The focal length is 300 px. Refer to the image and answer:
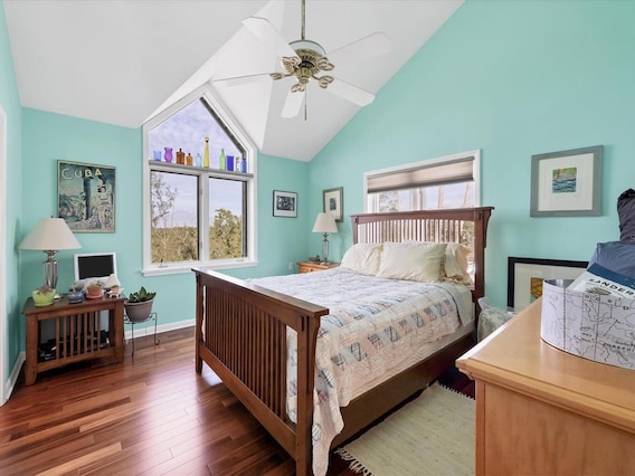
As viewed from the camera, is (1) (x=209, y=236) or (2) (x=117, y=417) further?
(1) (x=209, y=236)

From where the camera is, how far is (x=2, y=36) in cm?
210

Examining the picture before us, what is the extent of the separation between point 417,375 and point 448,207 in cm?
197

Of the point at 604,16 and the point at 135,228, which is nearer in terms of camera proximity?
the point at 604,16

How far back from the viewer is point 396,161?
3747 mm

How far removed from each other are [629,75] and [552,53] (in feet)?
1.93

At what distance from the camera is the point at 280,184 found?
185 inches

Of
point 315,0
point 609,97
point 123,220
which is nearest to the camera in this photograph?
point 609,97

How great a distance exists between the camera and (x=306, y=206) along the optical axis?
16.6ft

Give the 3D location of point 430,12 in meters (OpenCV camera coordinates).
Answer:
(1.17, -2.34, 3.18)

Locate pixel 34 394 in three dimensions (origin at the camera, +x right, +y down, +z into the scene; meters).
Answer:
(-2.11, 1.17, 2.21)

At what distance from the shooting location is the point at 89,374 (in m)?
2.53

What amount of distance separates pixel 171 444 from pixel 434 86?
3.95m

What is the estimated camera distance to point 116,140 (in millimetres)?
3290

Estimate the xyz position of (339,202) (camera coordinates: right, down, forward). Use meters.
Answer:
(0.31, -0.52, 4.49)

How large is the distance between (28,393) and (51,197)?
1791mm

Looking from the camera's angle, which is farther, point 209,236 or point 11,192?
point 209,236

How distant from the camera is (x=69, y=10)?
7.51 ft

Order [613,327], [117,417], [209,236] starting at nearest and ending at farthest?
[613,327] → [117,417] → [209,236]

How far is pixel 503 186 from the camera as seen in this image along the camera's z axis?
291 cm

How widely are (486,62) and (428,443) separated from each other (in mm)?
3313

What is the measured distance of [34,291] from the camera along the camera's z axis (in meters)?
2.59

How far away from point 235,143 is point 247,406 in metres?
3.56
